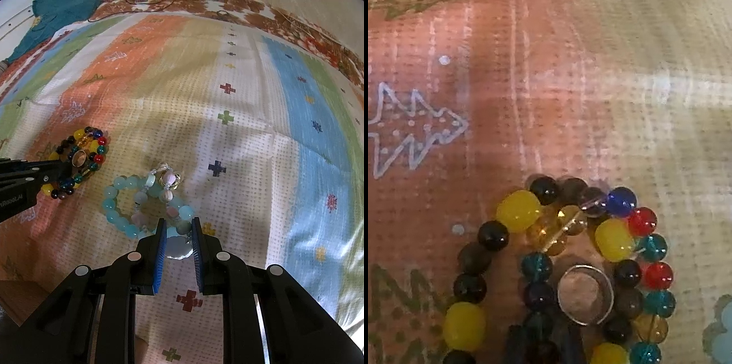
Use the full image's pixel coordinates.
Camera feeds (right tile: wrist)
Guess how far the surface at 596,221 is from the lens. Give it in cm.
The depth is 13.7 cm.
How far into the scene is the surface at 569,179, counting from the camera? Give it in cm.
Estimated at 14.1 cm.
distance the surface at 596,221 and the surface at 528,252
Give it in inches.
About 1.0 in, straight-line.
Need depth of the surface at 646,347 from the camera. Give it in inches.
Maybe 4.7 in.
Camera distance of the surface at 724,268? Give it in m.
0.141 m from the camera.
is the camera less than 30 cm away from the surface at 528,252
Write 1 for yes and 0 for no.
1
